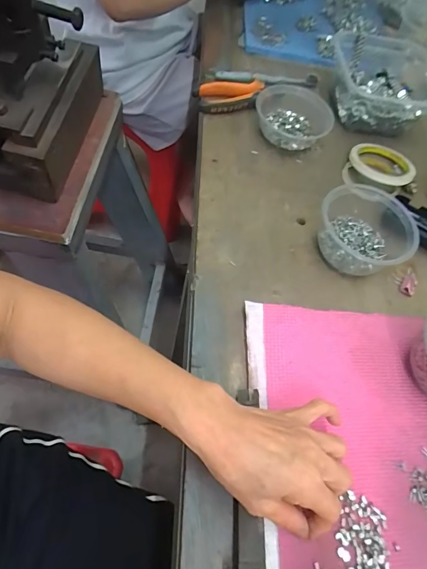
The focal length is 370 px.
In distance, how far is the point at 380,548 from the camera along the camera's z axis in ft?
1.015

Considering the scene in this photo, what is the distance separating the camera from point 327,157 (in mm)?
573

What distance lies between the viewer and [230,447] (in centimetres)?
26.8

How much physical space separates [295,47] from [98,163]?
1.462 ft

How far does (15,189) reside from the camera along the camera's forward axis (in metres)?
0.473

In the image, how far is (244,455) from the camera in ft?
0.874

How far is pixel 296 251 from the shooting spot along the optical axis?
0.465 metres

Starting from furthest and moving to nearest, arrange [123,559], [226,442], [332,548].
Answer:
1. [123,559]
2. [332,548]
3. [226,442]

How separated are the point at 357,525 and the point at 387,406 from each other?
11.6 centimetres

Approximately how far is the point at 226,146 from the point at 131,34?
0.432 meters

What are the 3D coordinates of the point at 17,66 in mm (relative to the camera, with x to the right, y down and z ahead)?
(-222, -246, 414)

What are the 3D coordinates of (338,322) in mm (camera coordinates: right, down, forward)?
(141, 42, 412)

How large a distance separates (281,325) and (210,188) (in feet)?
0.692

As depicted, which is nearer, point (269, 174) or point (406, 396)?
point (406, 396)

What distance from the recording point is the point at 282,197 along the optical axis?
0.503 metres

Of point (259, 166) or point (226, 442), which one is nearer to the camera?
point (226, 442)

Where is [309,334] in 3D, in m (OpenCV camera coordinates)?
(0.105, 0.055, 0.400)

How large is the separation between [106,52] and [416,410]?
2.757ft

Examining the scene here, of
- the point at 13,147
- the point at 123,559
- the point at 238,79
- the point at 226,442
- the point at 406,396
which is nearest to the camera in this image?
the point at 226,442

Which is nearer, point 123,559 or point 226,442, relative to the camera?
point 226,442

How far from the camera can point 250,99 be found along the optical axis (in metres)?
0.563

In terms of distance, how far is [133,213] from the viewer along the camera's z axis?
92.0cm

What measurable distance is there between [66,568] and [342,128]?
0.733 metres
